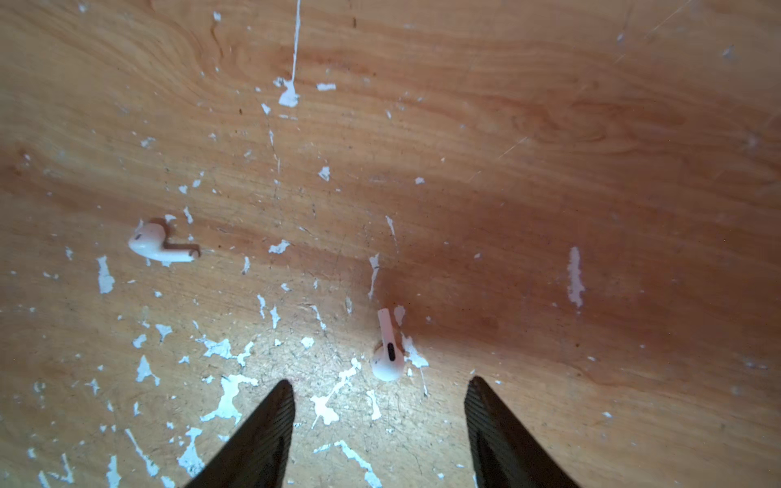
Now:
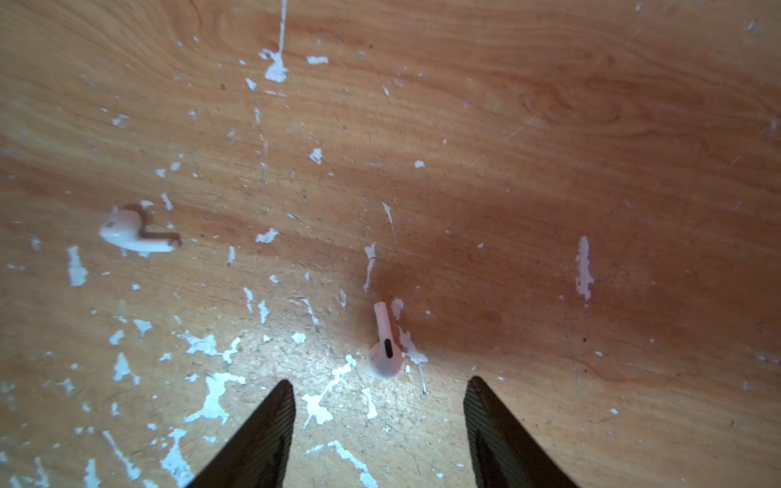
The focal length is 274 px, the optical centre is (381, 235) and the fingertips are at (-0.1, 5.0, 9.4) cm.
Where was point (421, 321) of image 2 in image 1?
[422, 327]
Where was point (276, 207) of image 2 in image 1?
[288, 220]
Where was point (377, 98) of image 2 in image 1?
[381, 120]
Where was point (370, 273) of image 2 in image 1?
[374, 282]
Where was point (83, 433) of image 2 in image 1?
[107, 431]
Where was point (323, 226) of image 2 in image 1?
[331, 238]
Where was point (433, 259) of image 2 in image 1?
[432, 268]
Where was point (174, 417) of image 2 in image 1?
[191, 416]
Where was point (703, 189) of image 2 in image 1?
[687, 203]
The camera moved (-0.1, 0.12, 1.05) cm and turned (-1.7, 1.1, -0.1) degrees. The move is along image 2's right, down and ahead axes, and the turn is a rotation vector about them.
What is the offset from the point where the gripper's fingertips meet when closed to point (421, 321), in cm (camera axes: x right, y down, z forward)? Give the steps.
Same point in image 1: (422, 327)
Lens distortion: small
Without the rotation = (422, 327) rotated by (1.7, -1.1, 0.1) degrees = (416, 318)
Shift in x = 416 - 421 = -5 px, too small to triangulate
Estimated depth ≈ 13.5 cm
Right of the camera ≈ 2.0 cm
Down from the camera ≈ 4.0 cm
From the fingertips = (right, down, depth) - fingertips = (2.0, 4.0, 13.5) - (-0.1, 5.0, 9.4) = (2.1, -1.0, 4.1) cm
Would the fingertips close on that exact spot? no
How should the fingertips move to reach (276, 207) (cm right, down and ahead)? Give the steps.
Same point in image 1: (288, 220)
Lens distortion: small
Without the rotation = (288, 220) rotated by (1.7, -1.1, 0.1) degrees = (282, 212)
Shift in x = 282 - 276 = 6 px, too small to triangulate
Estimated depth ≈ 13.6 cm
Right of the camera = (x - centre x) * depth / focal length = (276 - 381) * 13.6 / 274 = -5.2 cm
Down from the camera = (y - centre y) * depth / focal length = (207 - 235) * 13.6 / 274 = -1.4 cm
From the fingertips = (right, down, depth) - fingertips = (-5.2, -1.4, 13.6) - (-0.1, 5.0, 9.4) = (-5.1, -6.4, 4.2) cm
Would the fingertips close on that exact spot? no
